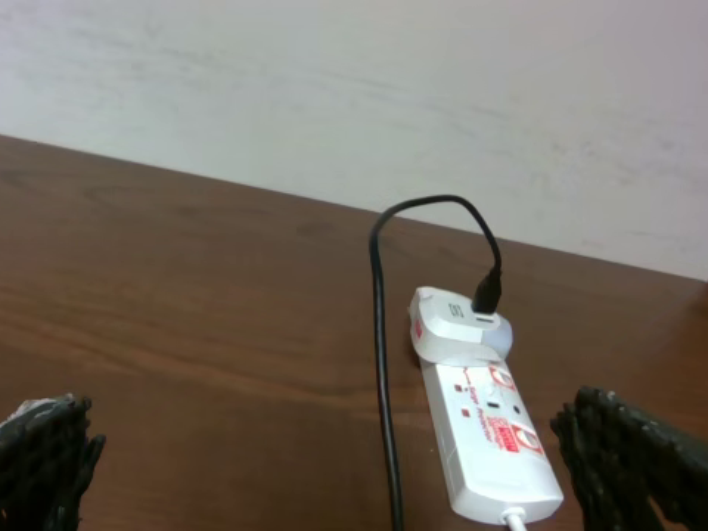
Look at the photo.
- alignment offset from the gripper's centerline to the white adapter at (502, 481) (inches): right by 4.1 / down by 6.0
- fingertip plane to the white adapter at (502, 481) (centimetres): 12.1
